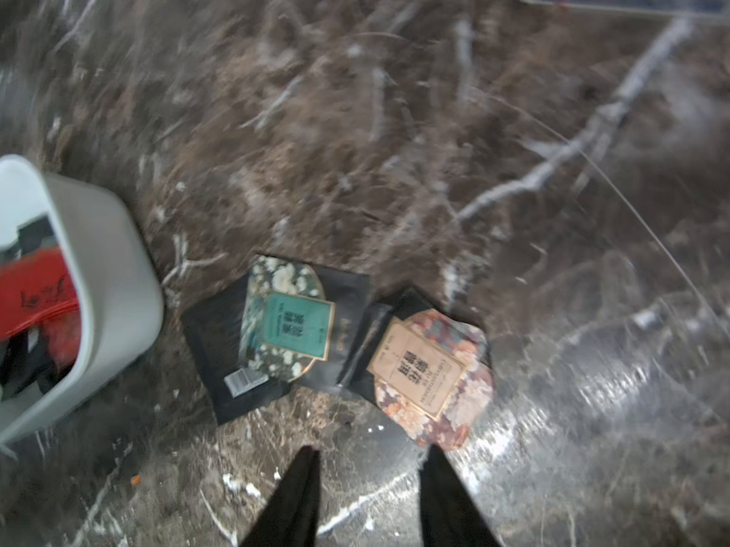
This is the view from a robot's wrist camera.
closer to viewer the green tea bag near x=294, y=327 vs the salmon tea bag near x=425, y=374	The salmon tea bag.
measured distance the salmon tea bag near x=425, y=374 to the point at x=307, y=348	8.1 cm.
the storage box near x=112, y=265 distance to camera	22.4 cm.
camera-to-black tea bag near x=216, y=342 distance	23.7 cm.
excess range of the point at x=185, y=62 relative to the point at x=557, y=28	8.6 cm.
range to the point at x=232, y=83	23.4 cm.
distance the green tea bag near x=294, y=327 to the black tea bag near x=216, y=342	7.3 cm.
